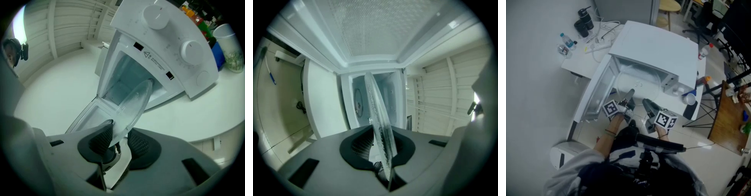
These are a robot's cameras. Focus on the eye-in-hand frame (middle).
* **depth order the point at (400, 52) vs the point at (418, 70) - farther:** point at (418, 70)
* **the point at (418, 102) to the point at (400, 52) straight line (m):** 2.87
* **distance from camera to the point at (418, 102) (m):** 2.28
